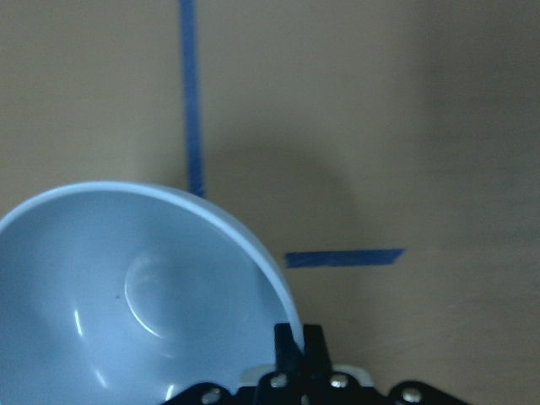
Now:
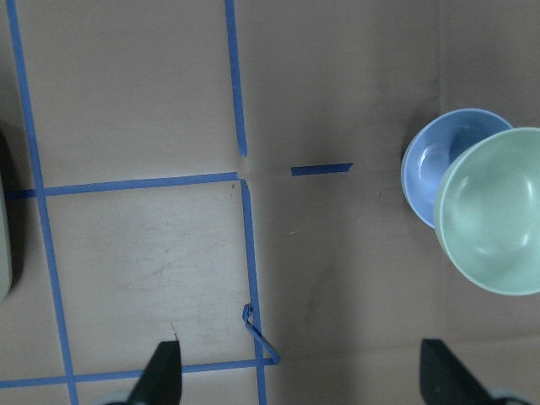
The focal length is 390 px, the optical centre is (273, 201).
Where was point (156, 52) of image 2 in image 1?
[40, 50]
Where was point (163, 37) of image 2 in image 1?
[51, 23]
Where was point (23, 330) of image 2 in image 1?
out of view
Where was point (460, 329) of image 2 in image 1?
out of view
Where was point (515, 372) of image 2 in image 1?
out of view
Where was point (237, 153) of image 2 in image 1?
hidden
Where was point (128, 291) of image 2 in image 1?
out of view
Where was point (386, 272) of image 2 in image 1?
out of view
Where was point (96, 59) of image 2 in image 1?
out of view
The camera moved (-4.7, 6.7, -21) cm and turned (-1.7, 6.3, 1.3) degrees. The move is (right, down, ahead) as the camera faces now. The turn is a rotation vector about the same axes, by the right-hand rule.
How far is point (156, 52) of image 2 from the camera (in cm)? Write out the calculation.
Same point in image 1: (40, 50)
Lens distortion: small
Without the rotation = (40, 50) rotated by (1.7, -6.3, -1.3) degrees = (-30, 30)
Parallax in x = -30 - 156 = -186 px
Pixels from centre = -30 - 273 = -303 px
Depth = (focal length * move right - pixels from centre * move ahead) / parallax = (390 * (-4.7) - (-303) * (-21)) / (-186) = (-1833 - 6363) / (-186) = -8196 / (-186) = 44.1 cm
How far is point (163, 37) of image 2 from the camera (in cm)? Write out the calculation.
Same point in image 1: (51, 23)
Lens distortion: small
Without the rotation = (51, 23) rotated by (1.7, -6.3, -1.3) degrees = (-18, 1)
Parallax in x = -18 - 163 = -181 px
Pixels from centre = -18 - 273 = -291 px
Depth = (focal length * move right - pixels from centre * move ahead) / parallax = (390 * (-4.7) - (-291) * (-21)) / (-181) = (-1833 - 6111) / (-181) = -7944 / (-181) = 43.9 cm
